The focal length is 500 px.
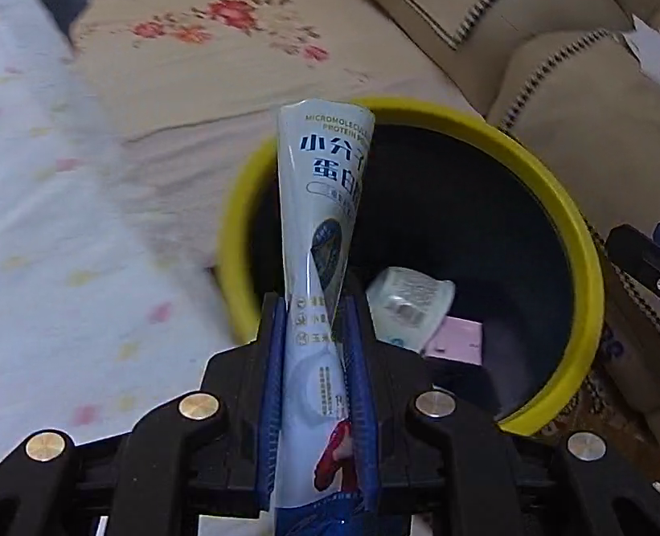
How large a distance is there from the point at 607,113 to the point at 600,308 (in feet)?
2.104

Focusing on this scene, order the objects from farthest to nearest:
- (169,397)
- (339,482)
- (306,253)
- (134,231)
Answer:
(134,231) → (169,397) → (306,253) → (339,482)

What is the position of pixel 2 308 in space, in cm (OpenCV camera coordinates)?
(-13.2, 2.2, 16.9)

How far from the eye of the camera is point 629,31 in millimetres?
907

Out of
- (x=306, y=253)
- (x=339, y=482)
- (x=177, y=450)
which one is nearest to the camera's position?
(x=177, y=450)

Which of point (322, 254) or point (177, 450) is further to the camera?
point (322, 254)

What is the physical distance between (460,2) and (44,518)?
1.065 meters

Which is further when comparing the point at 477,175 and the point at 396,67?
the point at 396,67

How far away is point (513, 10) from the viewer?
2.789 feet

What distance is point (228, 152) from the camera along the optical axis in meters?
0.878

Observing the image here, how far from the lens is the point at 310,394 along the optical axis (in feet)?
0.330

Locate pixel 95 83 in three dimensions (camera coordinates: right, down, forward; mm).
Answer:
(-494, -375, 900)

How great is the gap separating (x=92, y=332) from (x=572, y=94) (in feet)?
2.851

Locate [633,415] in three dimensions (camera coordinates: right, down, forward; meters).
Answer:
(0.662, 0.350, 0.908)

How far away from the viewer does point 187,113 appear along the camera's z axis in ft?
2.961

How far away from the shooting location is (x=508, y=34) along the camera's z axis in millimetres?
864

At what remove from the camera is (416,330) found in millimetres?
387

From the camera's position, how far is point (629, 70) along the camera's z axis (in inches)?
29.53

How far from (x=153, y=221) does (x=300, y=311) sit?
0.414ft

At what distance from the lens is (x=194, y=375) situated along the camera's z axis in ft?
0.582

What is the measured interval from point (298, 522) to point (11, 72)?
0.271 metres

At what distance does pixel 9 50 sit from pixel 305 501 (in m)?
0.299

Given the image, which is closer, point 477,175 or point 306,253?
point 306,253
